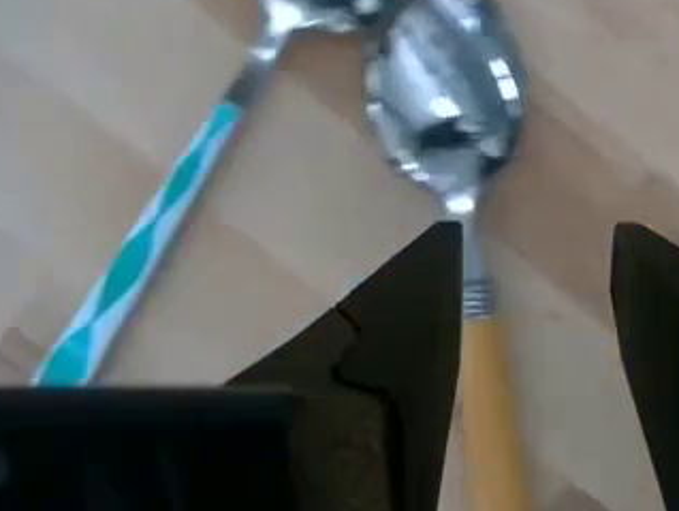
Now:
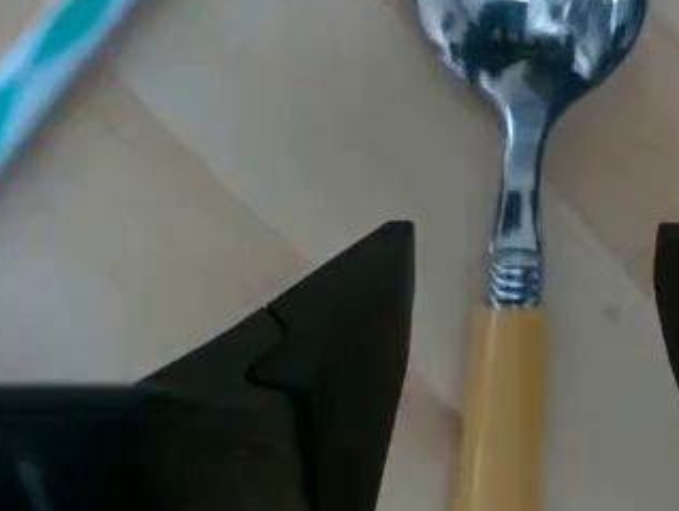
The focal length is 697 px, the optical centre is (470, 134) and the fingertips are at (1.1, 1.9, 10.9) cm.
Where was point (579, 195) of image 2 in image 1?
[512, 238]
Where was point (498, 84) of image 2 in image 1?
[440, 174]
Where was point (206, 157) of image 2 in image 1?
[270, 253]
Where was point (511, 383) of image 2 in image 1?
[482, 371]
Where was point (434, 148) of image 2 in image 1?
[406, 226]
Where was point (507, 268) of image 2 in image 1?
[469, 293]
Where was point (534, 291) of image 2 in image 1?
[490, 307]
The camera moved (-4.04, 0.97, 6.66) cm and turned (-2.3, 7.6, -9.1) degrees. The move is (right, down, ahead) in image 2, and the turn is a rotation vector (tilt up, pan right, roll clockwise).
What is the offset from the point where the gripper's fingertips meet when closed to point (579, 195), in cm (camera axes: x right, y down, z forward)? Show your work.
Same point in image 1: (512, 238)
Lens distortion: small
With the camera's turn undone = (512, 238) rotated by (2.3, -7.6, 9.1) degrees = (405, 208)
Disparity in x = 405 - 579 = -174 px
Pixels from centre = 405 - 470 = -65 px
Depth = (focal length * move right - pixels from centre * move ahead) / disparity = (697 * (-4.04) - (-65) * 6.66) / (-174) = (-2815.88 - (-432.9)) / (-174) = -2382.98 / (-174) = 13.7 cm
Right of the camera = (x - centre x) * depth / focal length = (579 - 470) * 13.7 / 697 = 2.1 cm
Down from the camera = (y - centre y) * depth / focal length = (195 - 134) * 13.7 / 697 = 1.2 cm
From the fingertips = (right, down, depth) - fingertips = (2.1, 1.2, 13.7) - (1.1, 1.9, 10.9) = (1.0, -0.7, 2.8) cm
Is that point where the fingertips would close? no
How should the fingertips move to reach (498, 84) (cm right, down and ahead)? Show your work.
Same point in image 1: (440, 174)
Lens distortion: small
With the camera's turn undone = (440, 174) rotated by (2.3, -7.6, 9.1) degrees = (343, 134)
Disparity in x = 343 - 498 = -155 px
Pixels from centre = 343 - 470 = -127 px
Depth = (focal length * move right - pixels from centre * move ahead) / disparity = (697 * (-4.04) - (-127) * 6.66) / (-155) = (-2815.88 - (-845.82)) / (-155) = -1970.06 / (-155) = 12.7 cm
Right of the camera = (x - centre x) * depth / focal length = (498 - 470) * 12.7 / 697 = 0.5 cm
Down from the camera = (y - centre y) * depth / focal length = (84 - 134) * 12.7 / 697 = -0.9 cm
From the fingertips = (right, down, depth) - fingertips = (0.5, -0.9, 12.7) - (1.1, 1.9, 10.9) = (-0.6, -2.8, 1.8) cm
Is that point where the fingertips would close? no
